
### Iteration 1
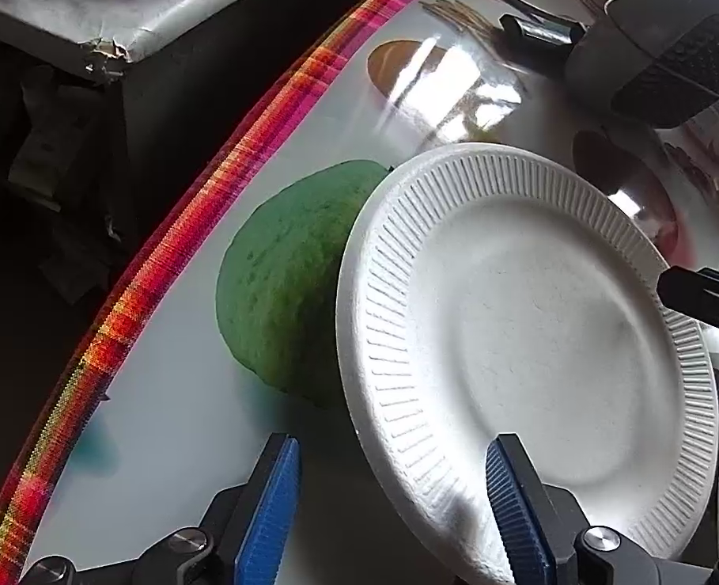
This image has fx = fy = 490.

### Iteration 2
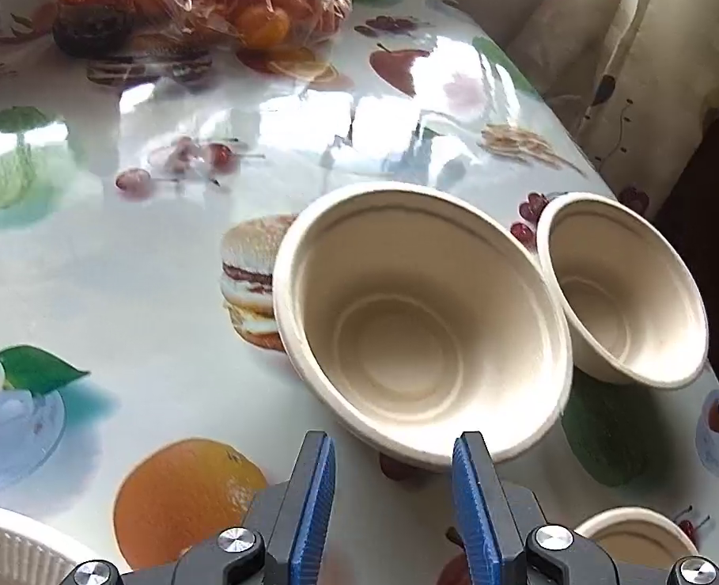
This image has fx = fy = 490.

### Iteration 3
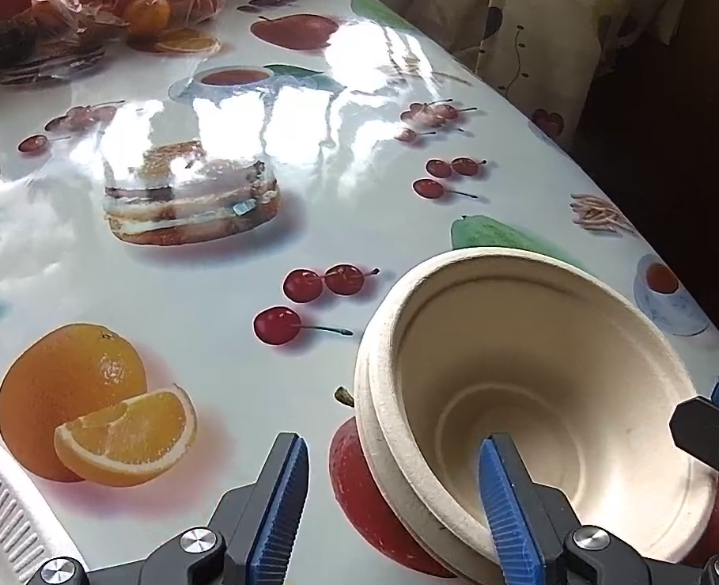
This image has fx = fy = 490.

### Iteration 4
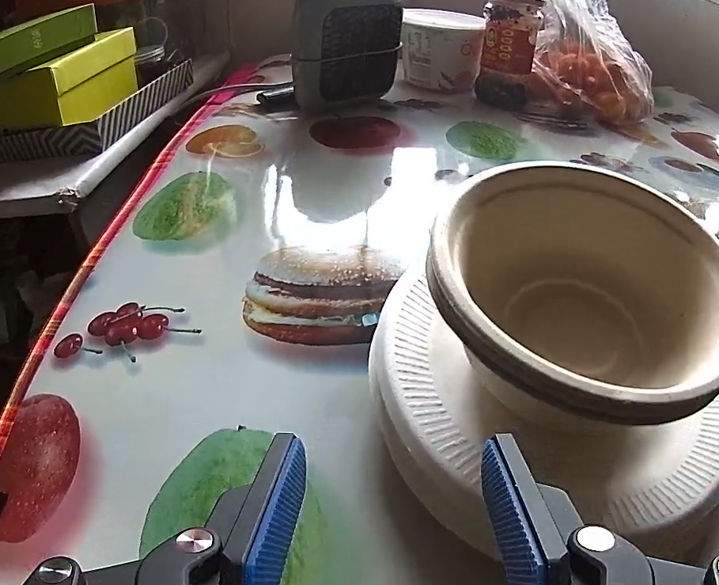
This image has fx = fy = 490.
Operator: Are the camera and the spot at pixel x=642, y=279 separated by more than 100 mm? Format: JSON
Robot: {"value": true}
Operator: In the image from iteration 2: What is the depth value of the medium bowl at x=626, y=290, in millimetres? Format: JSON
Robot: {"value_mm": 291}
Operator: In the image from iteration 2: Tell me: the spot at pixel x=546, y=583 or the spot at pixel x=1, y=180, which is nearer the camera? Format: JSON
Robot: {"value": "spot at pixel x=546, y=583"}
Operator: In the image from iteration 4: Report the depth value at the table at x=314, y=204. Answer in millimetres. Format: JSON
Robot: {"value_mm": 331}
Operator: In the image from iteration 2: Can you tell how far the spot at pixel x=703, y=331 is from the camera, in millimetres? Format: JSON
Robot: {"value_mm": 243}
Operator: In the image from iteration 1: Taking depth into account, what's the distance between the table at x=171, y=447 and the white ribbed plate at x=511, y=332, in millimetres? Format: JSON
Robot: {"value_mm": 114}
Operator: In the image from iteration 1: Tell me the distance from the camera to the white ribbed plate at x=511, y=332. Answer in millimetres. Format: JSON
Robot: {"value_mm": 161}
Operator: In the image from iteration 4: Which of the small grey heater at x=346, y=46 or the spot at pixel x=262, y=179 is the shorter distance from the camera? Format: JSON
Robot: {"value": "spot at pixel x=262, y=179"}
